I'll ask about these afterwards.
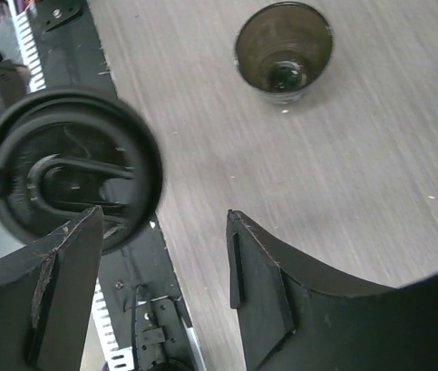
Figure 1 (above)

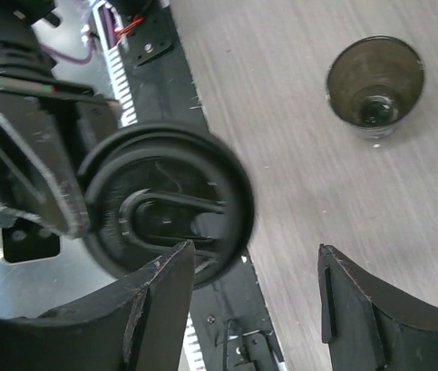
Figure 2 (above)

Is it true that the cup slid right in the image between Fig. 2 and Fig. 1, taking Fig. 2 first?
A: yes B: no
B
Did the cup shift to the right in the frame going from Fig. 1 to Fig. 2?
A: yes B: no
A
